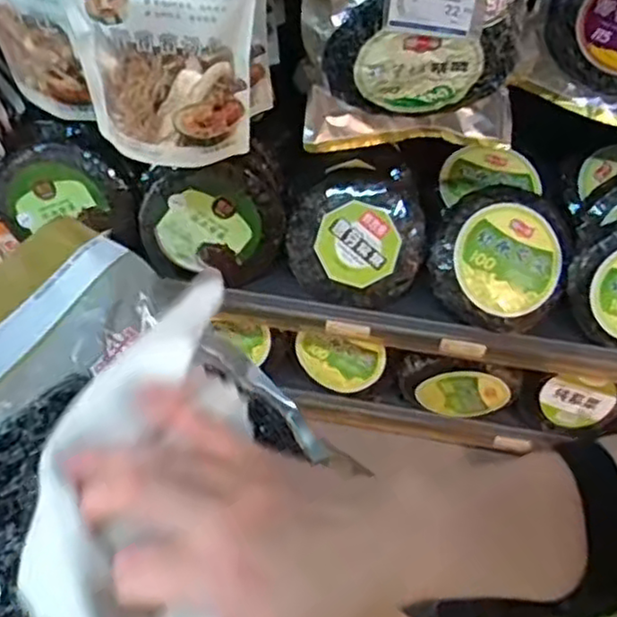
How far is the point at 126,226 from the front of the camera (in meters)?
1.044

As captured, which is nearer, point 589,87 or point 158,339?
point 158,339

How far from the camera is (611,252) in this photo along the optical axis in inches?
38.19

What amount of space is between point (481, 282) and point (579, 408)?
0.443 m

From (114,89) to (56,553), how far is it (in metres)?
0.570

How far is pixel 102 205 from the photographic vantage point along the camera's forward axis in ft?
3.392

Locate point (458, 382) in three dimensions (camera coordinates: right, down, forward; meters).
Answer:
(0.264, 0.126, 1.235)

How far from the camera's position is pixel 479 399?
4.178 ft

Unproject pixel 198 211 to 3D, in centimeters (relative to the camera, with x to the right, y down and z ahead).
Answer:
(-15.8, -14.2, 101.1)

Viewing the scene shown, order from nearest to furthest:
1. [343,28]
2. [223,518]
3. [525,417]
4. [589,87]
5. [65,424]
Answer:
1. [223,518]
2. [65,424]
3. [343,28]
4. [589,87]
5. [525,417]

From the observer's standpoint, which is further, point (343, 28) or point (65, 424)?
point (343, 28)

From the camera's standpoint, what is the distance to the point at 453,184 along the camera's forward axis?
1101 mm

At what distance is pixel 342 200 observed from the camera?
1046mm

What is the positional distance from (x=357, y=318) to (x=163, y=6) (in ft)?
1.856

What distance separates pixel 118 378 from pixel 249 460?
0.072 m

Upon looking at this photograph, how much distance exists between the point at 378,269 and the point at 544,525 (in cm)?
74.0

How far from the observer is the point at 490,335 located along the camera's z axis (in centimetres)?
105.5

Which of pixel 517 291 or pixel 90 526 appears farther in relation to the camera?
pixel 517 291

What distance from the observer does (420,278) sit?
1.041 meters

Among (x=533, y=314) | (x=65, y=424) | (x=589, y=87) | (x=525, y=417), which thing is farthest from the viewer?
(x=525, y=417)

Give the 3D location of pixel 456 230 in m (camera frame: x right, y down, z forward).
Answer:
(0.217, -0.115, 1.004)

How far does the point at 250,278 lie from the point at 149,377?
0.742 m

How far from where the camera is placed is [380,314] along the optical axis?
3.477 ft
